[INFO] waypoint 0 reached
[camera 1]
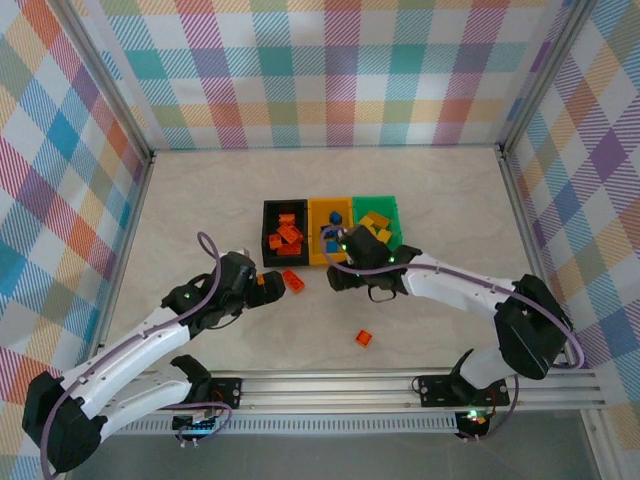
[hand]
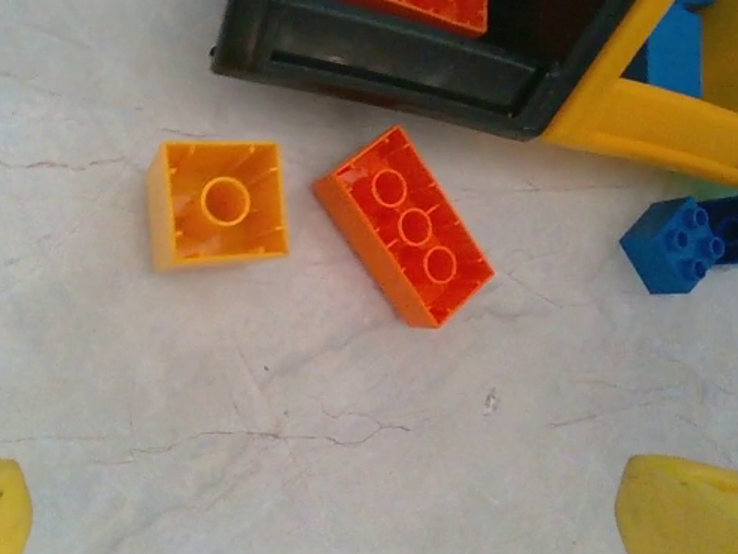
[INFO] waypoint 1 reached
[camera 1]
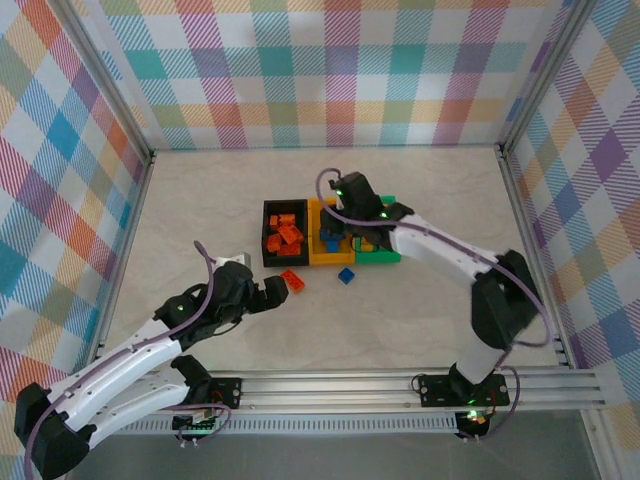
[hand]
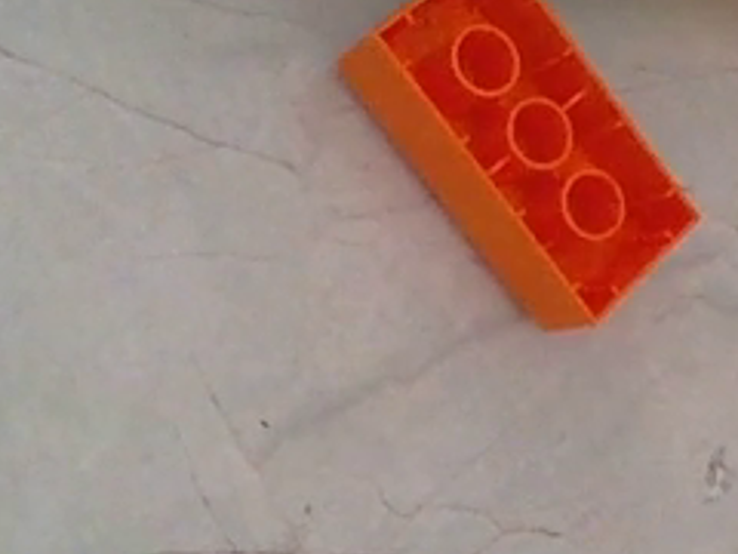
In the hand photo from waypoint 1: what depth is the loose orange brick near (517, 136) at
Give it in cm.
22.1 centimetres.
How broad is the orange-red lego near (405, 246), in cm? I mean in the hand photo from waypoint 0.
3.7 centimetres.
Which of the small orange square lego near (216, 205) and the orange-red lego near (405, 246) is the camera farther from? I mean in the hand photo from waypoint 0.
The orange-red lego.
